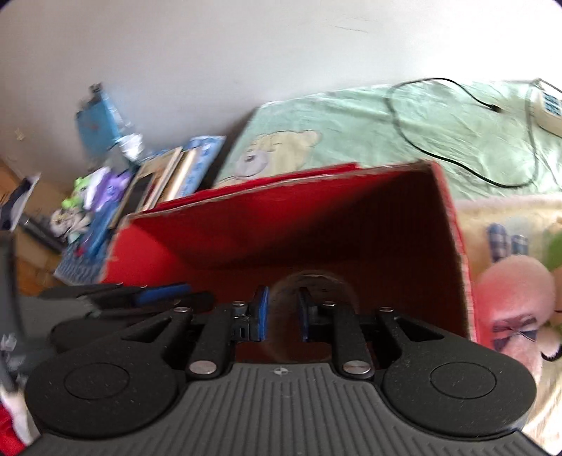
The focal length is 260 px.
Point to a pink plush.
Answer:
[513, 302]

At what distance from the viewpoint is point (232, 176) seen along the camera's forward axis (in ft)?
1.448

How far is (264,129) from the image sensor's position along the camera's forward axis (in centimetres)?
49.3

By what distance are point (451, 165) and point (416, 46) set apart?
268 mm

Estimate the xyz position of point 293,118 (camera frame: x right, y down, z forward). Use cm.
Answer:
(2.1, -21.3, 48.0)

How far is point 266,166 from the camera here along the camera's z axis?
1.374 ft

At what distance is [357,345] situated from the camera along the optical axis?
0.066 meters

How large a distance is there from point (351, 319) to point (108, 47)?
31.85 inches

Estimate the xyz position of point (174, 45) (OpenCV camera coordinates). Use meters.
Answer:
(-0.253, -0.421, 0.461)

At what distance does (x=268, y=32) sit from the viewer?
16.20 inches

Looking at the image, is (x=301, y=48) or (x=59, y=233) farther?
(x=59, y=233)

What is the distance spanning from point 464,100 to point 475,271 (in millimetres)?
325

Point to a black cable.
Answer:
(454, 161)

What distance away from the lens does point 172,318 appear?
8.1 centimetres

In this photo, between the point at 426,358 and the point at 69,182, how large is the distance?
1.510 meters

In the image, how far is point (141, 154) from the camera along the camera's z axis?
0.710 meters

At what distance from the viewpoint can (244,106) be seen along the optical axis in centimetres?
58.3

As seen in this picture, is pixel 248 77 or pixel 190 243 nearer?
pixel 190 243

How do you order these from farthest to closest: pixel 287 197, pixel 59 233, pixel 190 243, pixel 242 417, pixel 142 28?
pixel 59 233 > pixel 142 28 > pixel 190 243 > pixel 287 197 > pixel 242 417
